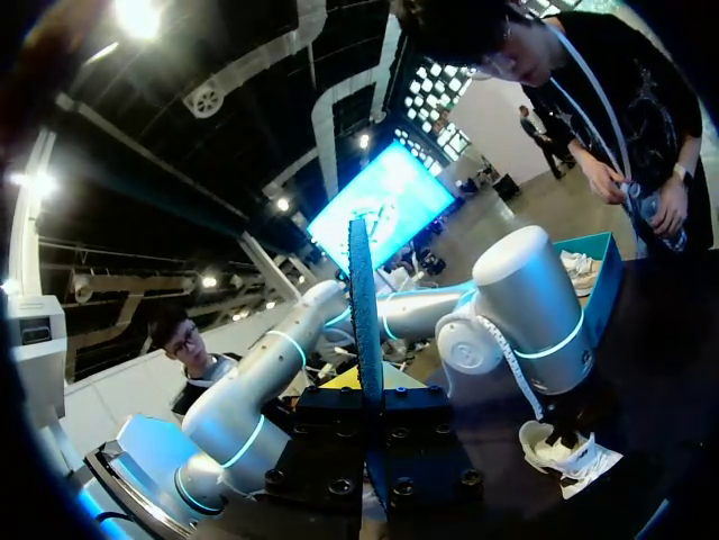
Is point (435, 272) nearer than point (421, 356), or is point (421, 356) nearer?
point (421, 356)

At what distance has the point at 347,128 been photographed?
598.5 centimetres

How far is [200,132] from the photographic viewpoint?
3.10 meters

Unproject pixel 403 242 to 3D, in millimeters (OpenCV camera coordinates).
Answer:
(217, -261, 1785)

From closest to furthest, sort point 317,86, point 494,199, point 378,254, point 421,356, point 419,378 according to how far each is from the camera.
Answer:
point 378,254
point 419,378
point 421,356
point 317,86
point 494,199

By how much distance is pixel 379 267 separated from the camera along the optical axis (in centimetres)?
187.7

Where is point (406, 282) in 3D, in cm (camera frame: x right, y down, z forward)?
(38.3, 7.7, 293.3)

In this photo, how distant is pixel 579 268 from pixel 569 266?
38 millimetres

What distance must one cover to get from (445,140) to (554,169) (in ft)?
11.90

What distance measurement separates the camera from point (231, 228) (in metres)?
5.58

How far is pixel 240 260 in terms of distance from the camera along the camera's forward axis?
669.9 cm

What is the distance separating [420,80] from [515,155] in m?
3.47

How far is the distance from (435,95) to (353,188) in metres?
5.96

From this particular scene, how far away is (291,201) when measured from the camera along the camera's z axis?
6.83 m

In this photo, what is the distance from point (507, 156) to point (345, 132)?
15.080 ft

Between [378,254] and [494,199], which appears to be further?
[494,199]

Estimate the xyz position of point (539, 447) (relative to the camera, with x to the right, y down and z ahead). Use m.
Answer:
(0.320, 0.331, 0.284)

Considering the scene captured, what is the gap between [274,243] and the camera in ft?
24.24

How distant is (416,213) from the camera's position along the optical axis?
67.14 inches

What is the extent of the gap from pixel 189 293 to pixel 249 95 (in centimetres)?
577.9

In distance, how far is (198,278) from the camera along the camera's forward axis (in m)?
5.60

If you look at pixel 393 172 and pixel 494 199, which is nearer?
pixel 393 172

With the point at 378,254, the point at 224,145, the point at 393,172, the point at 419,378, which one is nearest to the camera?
the point at 393,172
